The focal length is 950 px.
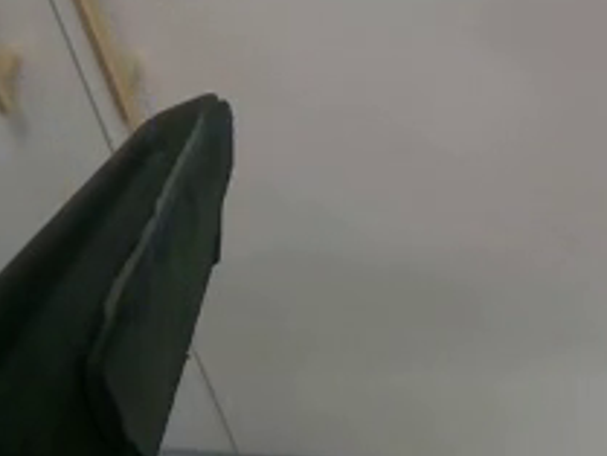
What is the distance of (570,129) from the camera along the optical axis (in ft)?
1.839

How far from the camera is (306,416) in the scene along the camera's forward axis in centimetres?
88.3

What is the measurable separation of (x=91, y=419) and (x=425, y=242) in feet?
1.890

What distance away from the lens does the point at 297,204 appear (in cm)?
67.1

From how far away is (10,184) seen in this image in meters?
0.729

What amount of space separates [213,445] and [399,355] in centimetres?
26.1

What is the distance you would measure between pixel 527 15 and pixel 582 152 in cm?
10.8

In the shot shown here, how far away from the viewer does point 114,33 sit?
59.6 cm

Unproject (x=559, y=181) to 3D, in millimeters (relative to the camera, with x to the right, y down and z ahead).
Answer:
(164, -29, 594)

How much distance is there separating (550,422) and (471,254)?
0.222 metres

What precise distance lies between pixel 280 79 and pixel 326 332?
0.848 feet

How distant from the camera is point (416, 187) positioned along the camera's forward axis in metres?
0.630

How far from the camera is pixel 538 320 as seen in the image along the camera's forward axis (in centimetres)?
70.4

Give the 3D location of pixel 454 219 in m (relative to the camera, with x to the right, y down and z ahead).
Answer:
(0.104, -0.005, 0.645)

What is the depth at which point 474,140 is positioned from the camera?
586 millimetres

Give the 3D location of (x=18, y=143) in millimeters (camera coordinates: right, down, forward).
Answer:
(-183, -58, 694)

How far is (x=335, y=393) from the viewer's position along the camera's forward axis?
84.3 cm
